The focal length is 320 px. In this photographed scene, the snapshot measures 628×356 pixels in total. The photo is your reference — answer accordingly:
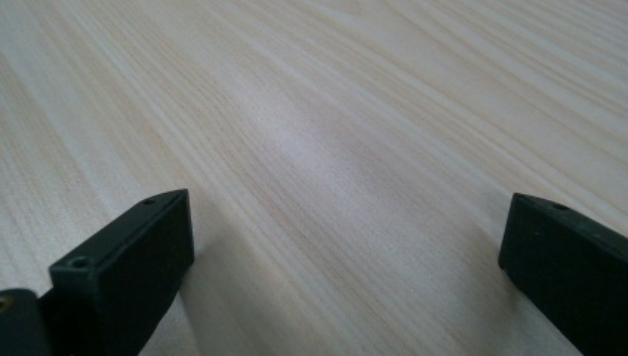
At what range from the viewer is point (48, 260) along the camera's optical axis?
0.321ft

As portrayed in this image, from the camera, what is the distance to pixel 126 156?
0.375 feet

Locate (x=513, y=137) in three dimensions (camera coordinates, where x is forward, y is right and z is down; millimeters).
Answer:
(117, 73, -15)

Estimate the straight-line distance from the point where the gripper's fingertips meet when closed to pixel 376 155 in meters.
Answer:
0.02

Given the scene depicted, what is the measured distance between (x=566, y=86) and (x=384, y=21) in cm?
8.0

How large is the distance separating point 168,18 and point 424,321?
162 mm

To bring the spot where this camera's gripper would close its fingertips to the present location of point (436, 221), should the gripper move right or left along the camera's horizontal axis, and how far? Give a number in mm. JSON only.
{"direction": "right", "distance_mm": 30}

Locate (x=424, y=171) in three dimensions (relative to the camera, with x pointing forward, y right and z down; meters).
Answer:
(0.111, 0.038, -0.002)

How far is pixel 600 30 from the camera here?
14.3 cm

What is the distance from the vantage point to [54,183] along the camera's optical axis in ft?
0.36

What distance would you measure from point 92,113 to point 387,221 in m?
0.12

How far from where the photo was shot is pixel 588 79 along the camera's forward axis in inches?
5.12

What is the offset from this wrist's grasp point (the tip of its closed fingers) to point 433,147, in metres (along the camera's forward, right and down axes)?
(0.003, 0.034, -0.017)

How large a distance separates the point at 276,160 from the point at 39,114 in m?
0.10

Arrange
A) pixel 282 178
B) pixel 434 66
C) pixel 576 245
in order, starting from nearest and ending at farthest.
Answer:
1. pixel 576 245
2. pixel 282 178
3. pixel 434 66

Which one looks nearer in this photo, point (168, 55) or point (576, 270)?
point (576, 270)

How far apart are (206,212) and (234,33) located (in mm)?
85

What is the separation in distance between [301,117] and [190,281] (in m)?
0.07

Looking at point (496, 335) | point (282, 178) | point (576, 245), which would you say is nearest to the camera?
point (576, 245)

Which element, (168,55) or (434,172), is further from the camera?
(168,55)

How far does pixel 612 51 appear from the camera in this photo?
137mm

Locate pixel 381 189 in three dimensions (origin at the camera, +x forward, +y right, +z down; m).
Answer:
(0.108, 0.023, 0.004)

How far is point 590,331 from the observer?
0.06 m

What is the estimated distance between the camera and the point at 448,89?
12.8cm

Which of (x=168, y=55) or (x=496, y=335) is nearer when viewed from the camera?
(x=496, y=335)

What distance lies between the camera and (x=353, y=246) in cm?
9.9

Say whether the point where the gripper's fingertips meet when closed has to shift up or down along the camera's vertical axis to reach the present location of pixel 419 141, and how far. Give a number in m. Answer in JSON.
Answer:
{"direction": "up", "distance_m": 0.020}
